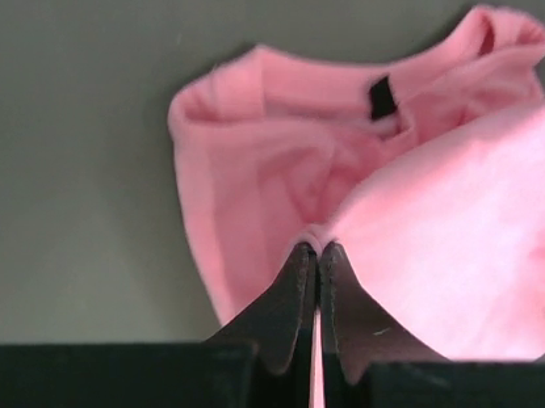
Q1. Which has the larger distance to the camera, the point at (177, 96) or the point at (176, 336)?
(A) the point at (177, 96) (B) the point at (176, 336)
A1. B

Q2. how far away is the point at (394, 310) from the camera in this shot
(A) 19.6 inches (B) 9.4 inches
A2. B

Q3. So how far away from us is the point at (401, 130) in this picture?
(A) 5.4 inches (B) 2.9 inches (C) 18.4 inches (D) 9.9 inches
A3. D

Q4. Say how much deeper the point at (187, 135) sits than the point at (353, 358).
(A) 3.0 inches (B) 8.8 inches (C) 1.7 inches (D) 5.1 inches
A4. D

